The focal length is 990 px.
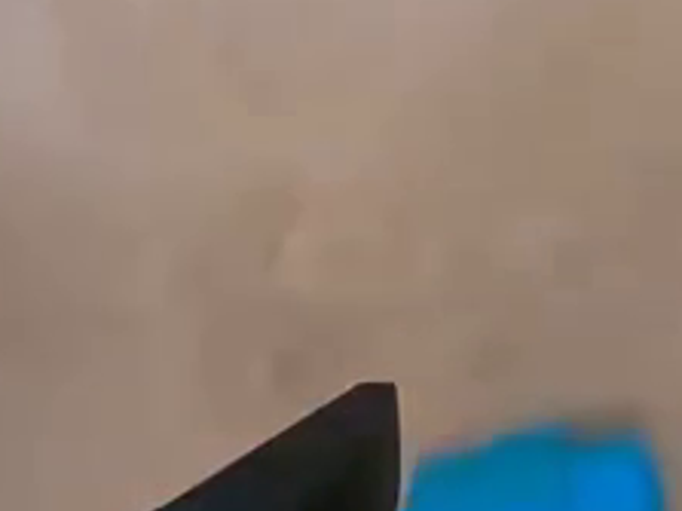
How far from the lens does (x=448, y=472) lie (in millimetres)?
239

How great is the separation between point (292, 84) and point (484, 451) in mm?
99

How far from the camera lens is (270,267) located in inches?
9.83

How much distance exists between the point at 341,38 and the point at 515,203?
5.5 centimetres

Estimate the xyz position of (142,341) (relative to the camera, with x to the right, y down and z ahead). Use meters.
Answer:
(-0.048, 0.022, 0.263)

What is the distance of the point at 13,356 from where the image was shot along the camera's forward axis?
0.891 ft

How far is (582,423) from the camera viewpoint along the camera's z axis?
24.3 centimetres

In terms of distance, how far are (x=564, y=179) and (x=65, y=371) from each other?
0.136m

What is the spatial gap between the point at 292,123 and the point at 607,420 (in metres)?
0.106

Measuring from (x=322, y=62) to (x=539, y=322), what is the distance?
8.0 centimetres

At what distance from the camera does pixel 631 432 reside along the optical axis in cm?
24.1

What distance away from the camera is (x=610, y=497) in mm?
218

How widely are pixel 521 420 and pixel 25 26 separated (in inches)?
5.88

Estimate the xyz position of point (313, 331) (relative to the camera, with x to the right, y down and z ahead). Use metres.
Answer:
(-0.006, 0.019, 0.252)

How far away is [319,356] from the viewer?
0.254 metres

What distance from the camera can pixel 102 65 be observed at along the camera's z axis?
245 mm

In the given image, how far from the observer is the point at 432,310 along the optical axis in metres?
0.244

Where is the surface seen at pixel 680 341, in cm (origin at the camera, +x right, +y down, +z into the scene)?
(8.3, 2.1, 23.2)
